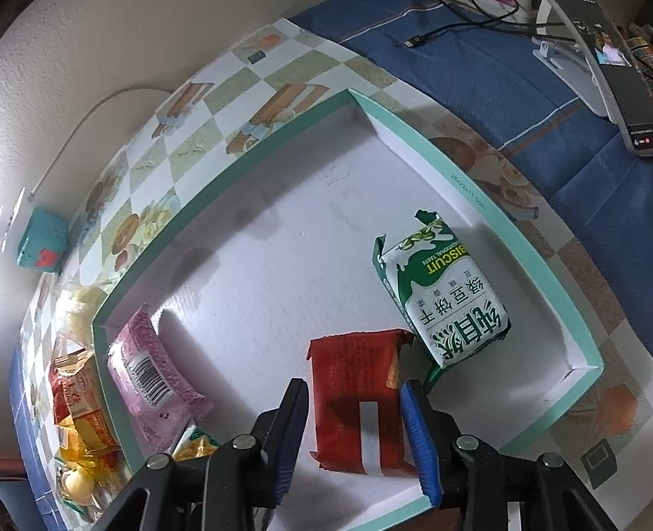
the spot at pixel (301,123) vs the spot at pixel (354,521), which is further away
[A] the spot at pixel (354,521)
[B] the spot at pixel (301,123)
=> [B] the spot at pixel (301,123)
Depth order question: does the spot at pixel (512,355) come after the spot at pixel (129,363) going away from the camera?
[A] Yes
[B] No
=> [B] No
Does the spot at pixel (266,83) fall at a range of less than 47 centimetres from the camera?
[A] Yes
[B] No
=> [A] Yes
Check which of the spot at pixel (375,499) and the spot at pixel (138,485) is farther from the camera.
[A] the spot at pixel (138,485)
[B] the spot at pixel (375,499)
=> [B] the spot at pixel (375,499)
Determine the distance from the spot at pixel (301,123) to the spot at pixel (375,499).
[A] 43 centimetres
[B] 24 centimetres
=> [B] 24 centimetres
